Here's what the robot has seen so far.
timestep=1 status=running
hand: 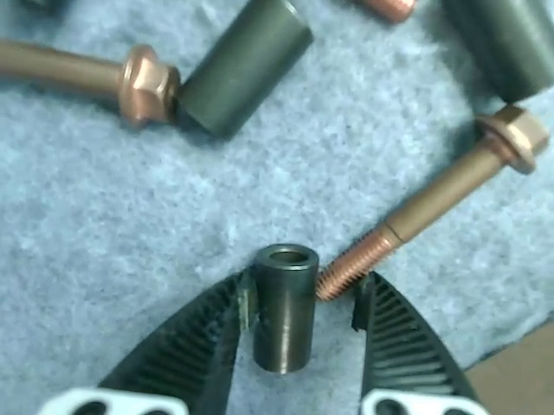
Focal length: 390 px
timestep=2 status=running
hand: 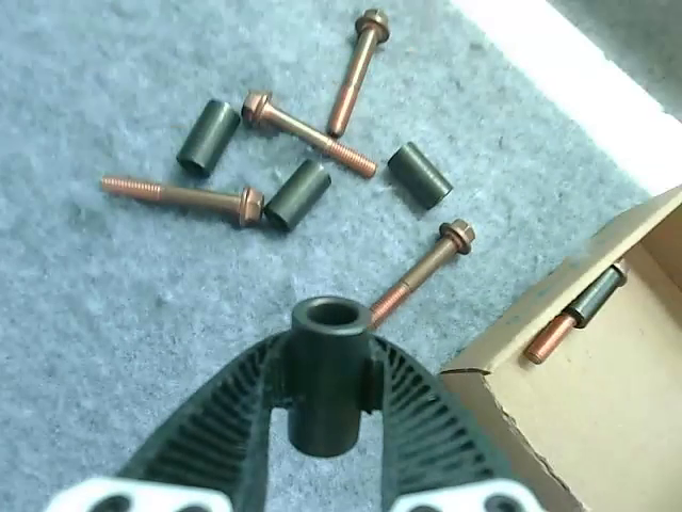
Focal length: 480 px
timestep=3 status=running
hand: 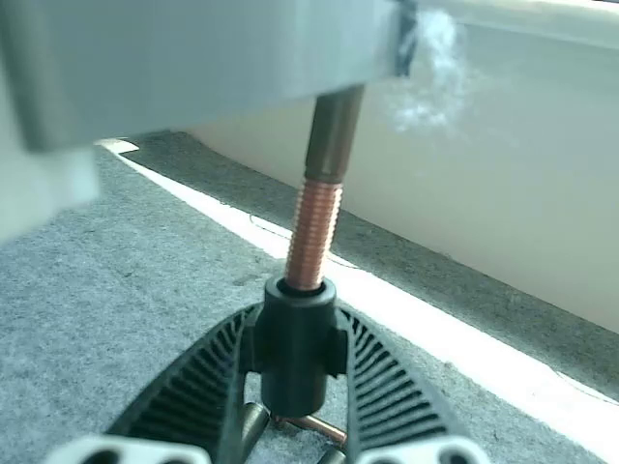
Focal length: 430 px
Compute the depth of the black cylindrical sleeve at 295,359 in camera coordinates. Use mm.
117
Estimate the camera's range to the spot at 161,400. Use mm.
84
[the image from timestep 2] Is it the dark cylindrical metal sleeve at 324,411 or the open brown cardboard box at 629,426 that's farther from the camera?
open brown cardboard box
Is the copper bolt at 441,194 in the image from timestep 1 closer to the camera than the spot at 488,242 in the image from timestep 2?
yes
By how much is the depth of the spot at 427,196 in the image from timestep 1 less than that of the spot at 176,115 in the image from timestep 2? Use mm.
135
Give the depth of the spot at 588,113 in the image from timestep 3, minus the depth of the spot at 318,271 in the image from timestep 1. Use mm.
282
